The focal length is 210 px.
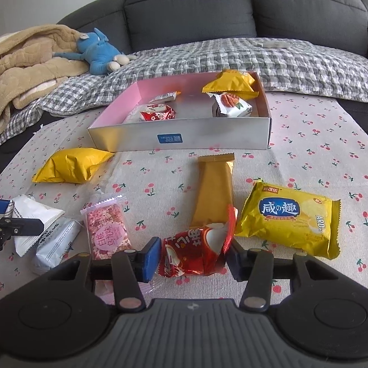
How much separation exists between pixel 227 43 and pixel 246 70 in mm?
334

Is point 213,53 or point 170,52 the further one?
point 170,52

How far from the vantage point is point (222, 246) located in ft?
0.361

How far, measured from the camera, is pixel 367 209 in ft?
0.502

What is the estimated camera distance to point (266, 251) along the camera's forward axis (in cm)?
9.1

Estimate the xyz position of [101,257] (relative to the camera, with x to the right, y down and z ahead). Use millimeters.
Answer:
(-63, 56, 146)

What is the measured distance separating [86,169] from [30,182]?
0.170 m

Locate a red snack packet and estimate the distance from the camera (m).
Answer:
(194, 252), 0.120 m

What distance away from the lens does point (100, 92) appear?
18.54 inches

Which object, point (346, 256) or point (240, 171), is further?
point (240, 171)

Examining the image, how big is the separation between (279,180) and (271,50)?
37.9cm

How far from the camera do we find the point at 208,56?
1.371ft

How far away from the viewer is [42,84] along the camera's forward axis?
615 millimetres

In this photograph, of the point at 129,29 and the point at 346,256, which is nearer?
the point at 346,256

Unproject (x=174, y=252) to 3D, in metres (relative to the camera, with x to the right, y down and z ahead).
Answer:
(-0.006, 0.042, 0.124)

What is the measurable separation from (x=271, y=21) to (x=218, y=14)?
0.223 meters

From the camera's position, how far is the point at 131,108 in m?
0.396

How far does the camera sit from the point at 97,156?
279 millimetres
